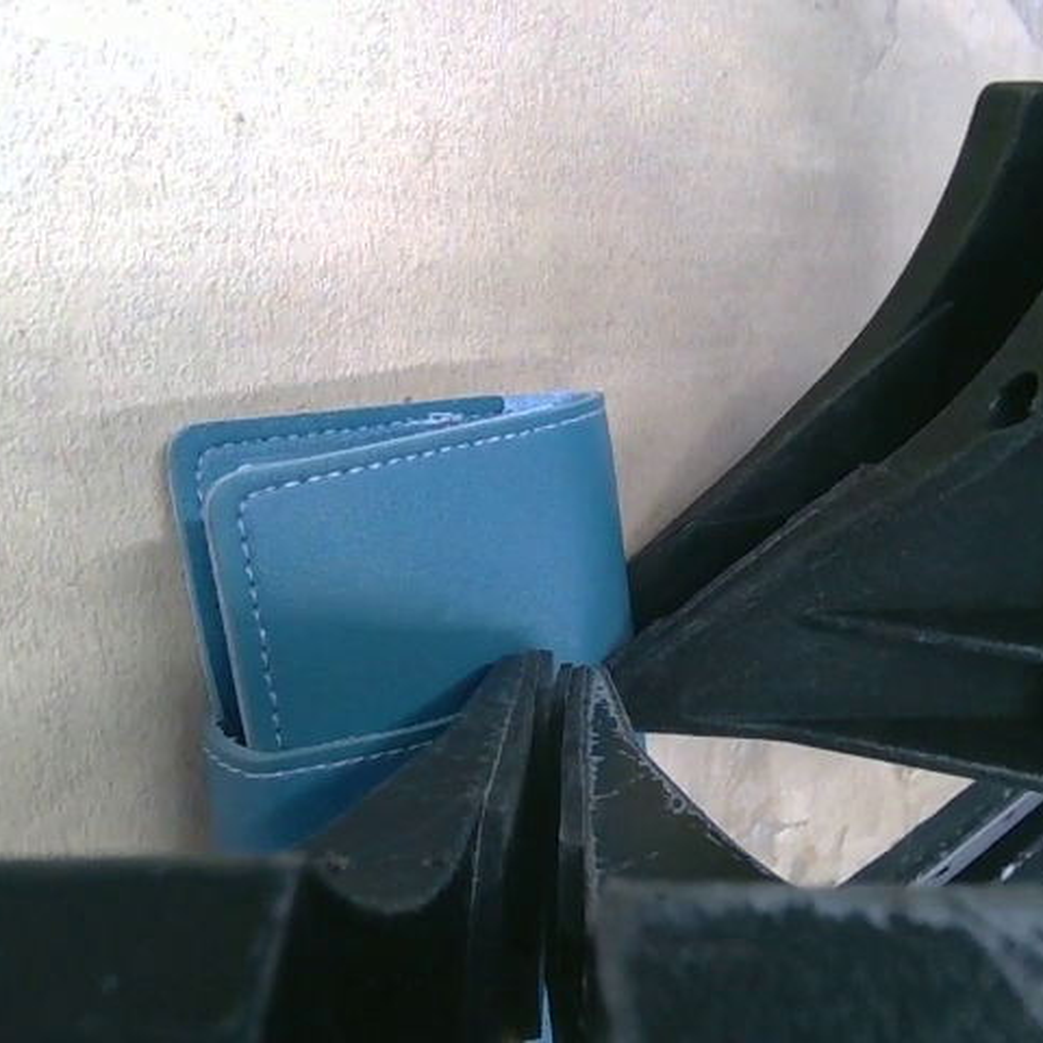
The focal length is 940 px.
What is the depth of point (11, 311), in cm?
11.8
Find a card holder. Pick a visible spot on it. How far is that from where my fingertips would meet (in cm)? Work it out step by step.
Where the fingertips would meet: pixel (554, 681), depth ~ 14.8 cm
Card holder: pixel (400, 531), depth ~ 13.1 cm
Forward = object depth - fingertip depth = 13.1 - 14.8 = -1.7 cm
Right of the fingertips ~ -2.1 cm
Down from the fingertips ~ -2.4 cm
Straight-line distance = sqrt(forward**2 + right**2 + down**2) = sqrt((-1.7)**2 + (-2.1)**2 + (-2.4)**2) = 3.6 cm
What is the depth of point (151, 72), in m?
0.126
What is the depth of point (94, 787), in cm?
12.9
